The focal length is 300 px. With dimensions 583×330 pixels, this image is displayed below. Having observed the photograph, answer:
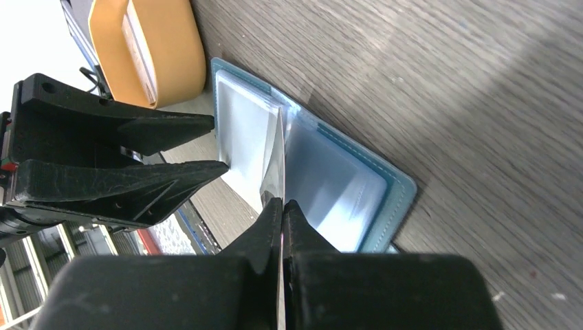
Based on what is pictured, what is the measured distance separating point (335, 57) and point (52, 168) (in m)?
0.166

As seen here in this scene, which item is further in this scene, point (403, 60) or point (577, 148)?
point (403, 60)

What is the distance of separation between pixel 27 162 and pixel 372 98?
0.182 meters

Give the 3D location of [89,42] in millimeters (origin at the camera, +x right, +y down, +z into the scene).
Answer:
(-377, -239, 559)

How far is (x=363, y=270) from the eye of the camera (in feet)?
0.107

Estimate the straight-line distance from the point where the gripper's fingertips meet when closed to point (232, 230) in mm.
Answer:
191

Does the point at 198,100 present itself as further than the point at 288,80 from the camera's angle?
Yes

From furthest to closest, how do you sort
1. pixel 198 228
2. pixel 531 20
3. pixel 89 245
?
pixel 89 245 > pixel 198 228 > pixel 531 20

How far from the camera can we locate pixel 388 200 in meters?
0.136

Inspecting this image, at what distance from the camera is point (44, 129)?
186 mm

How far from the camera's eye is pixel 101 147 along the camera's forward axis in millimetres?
222

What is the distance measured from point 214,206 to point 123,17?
21.5 cm

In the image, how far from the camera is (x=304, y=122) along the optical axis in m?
0.159

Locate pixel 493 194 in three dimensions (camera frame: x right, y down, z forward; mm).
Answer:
(73, 9, 104)

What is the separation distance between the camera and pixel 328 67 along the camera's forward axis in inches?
5.55

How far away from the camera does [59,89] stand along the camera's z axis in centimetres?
19.1

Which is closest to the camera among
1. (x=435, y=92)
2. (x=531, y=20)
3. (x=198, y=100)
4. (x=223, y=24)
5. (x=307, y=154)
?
(x=531, y=20)

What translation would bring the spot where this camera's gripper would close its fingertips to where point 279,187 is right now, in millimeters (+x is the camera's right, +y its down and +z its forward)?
(-2, -7, 35)

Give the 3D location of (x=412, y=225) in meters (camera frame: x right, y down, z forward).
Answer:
(0.057, 0.026, 0.136)

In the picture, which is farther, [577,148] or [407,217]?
[407,217]

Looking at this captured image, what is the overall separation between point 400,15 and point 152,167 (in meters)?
0.173

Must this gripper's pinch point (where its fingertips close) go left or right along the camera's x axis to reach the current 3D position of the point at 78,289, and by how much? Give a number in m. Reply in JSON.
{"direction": "left", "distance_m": 0.019}

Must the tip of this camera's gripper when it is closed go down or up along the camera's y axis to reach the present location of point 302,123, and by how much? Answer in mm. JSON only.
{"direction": "up", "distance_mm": 42}

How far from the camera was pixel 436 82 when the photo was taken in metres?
0.105

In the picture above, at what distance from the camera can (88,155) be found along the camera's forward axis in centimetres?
20.9

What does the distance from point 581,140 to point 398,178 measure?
6.0cm

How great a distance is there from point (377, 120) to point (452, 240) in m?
0.059
